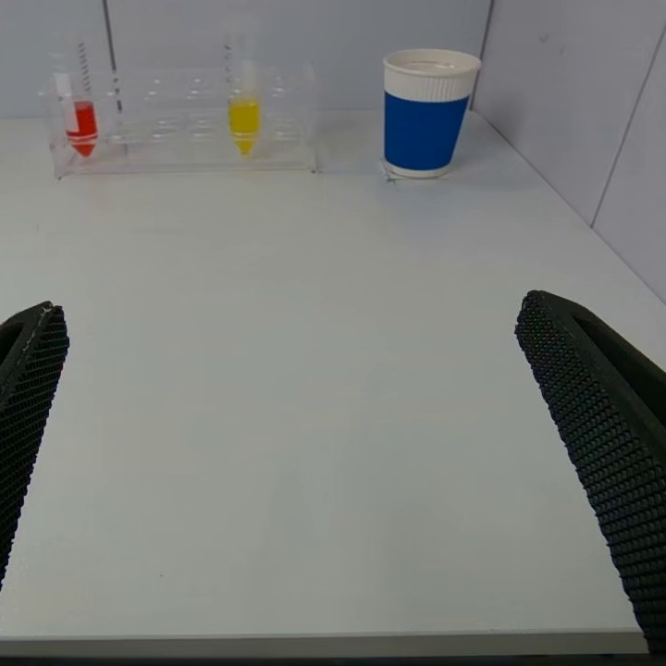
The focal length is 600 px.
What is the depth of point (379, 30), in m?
0.630
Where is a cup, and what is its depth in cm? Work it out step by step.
Location: (428, 72)
Edge pixels: (432, 49), (432, 177)
Span in the image = 177 - 49 = 128 px
Real span: about 10.9 cm
Depth = focal length * real span / span in the image = 600 * 10.9 / 128 = 51.1 cm
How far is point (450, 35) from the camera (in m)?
0.633
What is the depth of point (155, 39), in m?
0.635
